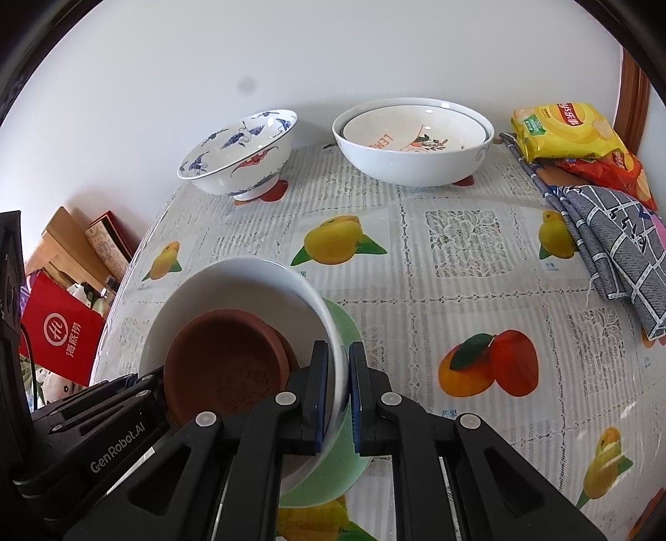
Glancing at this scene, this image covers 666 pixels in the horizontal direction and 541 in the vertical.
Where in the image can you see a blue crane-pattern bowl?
(242, 158)

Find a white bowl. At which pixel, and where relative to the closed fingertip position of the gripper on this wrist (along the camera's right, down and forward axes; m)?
[233, 283], offset (-0.061, -0.037, 0.010)

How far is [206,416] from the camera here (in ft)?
0.22

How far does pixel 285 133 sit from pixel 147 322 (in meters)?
0.28

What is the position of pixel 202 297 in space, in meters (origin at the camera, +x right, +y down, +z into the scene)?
(-0.082, 0.008, 0.139)

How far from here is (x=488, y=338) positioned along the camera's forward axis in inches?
6.69

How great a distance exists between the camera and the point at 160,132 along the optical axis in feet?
1.15

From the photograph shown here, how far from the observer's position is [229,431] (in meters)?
0.07

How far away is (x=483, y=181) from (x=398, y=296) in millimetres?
202

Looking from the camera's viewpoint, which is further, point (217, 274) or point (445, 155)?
point (445, 155)

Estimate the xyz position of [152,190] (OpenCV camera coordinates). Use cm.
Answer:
(-43.9, -22.1, 46.0)

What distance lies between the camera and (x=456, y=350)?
172 millimetres

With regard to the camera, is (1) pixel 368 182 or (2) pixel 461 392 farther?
(1) pixel 368 182

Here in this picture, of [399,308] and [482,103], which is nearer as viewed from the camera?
[399,308]

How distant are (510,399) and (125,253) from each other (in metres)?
0.86

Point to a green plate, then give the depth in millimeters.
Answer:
(350,333), 152 millimeters

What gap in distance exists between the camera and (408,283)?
0.694 feet

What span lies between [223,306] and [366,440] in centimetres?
11.5

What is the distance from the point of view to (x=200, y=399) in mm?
112

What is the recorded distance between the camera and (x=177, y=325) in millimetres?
133

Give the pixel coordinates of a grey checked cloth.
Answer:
(616, 241)
